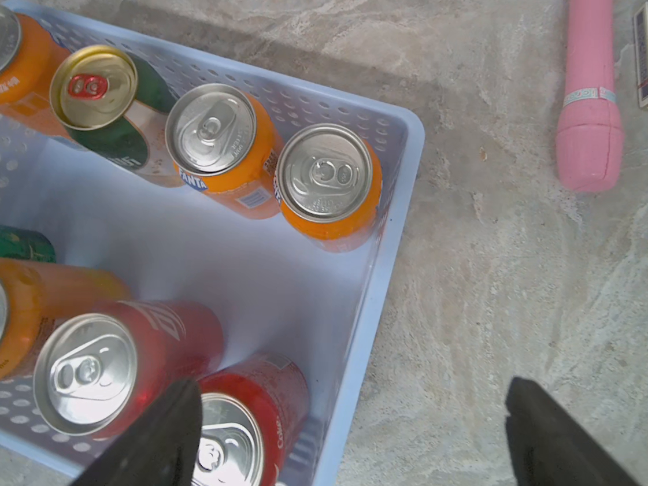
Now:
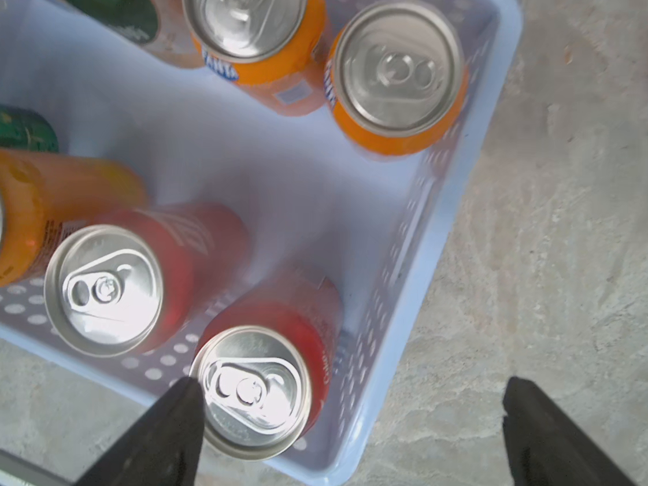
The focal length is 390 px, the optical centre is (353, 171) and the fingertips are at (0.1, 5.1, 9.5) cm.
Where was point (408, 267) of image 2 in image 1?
[353, 338]
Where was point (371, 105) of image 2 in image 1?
[308, 200]
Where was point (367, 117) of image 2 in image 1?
[305, 209]
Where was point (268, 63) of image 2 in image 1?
[229, 174]
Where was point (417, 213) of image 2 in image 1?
[363, 291]
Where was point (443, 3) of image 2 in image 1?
[369, 123]
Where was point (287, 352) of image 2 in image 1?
[243, 418]
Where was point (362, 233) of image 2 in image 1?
[324, 319]
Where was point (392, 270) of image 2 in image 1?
[347, 347]
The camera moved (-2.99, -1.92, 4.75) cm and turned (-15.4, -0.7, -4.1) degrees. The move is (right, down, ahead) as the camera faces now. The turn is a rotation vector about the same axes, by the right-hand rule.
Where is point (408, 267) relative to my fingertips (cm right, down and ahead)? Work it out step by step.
Same point in image 1: (353, 338)
Lens distortion: small
With the camera's turn undone = (353, 338) rotated by (15.4, 0.7, 4.1) degrees = (350, 224)
Disparity in x = 350 - 408 = -58 px
Pixels from centre = 350 - 353 = -3 px
Depth = (focal length × move right - pixels from centre × move ahead) / disparity = (390 × (-2.99) - (-3) × 4.75) / (-58) = (-1166.1 - (-14.25)) / (-58) = -1151.85 / (-58) = 19.9 cm
Right of the camera ≈ 2.8 cm
Down from the camera ≈ 4.6 cm
Offset = (right, down, depth) - fingertips = (2.8, 4.6, 19.9) - (0.1, 5.1, 9.5) = (2.7, -0.5, 10.4) cm
Would closing now pinch that exact spot? no
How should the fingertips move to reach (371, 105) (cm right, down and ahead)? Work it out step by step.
Same point in image 1: (308, 200)
Lens distortion: small
With the camera's turn undone = (308, 200) rotated by (15.4, 0.7, 4.1) degrees = (314, 91)
Disparity in x = 314 - 371 = -57 px
Pixels from centre = 314 - 353 = -39 px
Depth = (focal length × move right - pixels from centre × move ahead) / disparity = (390 × (-2.99) - (-39) × 4.75) / (-57) = (-1166.1 - (-185.25)) / (-57) = -980.85 / (-57) = 17.2 cm
Right of the camera ≈ 0.8 cm
Down from the camera ≈ -2.7 cm
Offset = (right, down, depth) - fingertips = (0.8, -2.7, 17.2) - (0.1, 5.1, 9.5) = (0.7, -7.8, 7.7) cm
Would closing now pinch that exact spot? no
